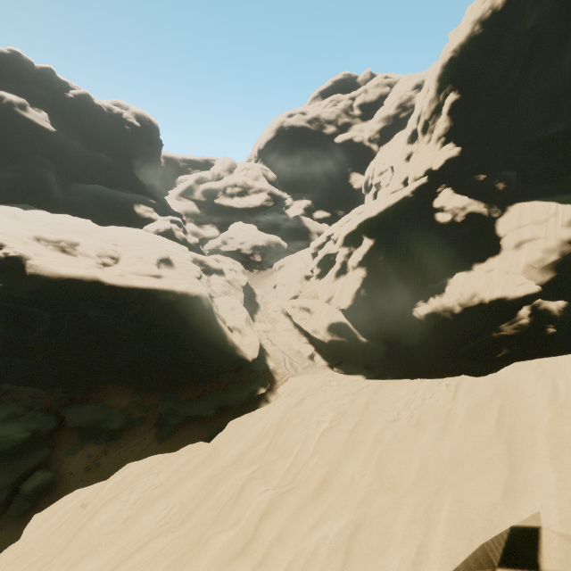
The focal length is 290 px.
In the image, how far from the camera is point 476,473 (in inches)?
262

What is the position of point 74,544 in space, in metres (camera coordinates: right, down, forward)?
(-6.50, 7.99, 8.80)

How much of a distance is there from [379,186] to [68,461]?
57376 mm

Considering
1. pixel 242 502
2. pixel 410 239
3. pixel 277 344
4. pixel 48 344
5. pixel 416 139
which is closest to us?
pixel 242 502

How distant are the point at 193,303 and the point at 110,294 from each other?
6.73 m

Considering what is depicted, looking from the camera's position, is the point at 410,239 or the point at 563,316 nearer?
the point at 563,316

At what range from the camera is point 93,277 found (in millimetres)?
22938

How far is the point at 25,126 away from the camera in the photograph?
44469 millimetres

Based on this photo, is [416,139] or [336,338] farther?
[416,139]

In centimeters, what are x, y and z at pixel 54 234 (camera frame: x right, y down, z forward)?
(-2067, -460, 2559)

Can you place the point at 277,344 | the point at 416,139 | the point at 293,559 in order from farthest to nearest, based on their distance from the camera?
the point at 416,139 > the point at 277,344 > the point at 293,559

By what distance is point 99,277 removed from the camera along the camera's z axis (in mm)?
23234

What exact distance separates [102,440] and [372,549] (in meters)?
24.4

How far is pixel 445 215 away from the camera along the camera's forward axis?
2980 cm

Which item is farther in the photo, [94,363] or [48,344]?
[94,363]

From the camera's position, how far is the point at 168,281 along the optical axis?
88.5ft

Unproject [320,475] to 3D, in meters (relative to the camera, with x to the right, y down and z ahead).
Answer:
(1.04, 5.60, 8.40)

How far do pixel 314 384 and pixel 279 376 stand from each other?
55.7ft

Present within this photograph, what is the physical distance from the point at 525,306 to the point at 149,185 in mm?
71896

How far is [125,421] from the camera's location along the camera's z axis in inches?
912

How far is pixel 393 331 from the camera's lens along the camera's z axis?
102 feet

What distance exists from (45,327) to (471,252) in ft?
125

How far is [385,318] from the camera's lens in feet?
104
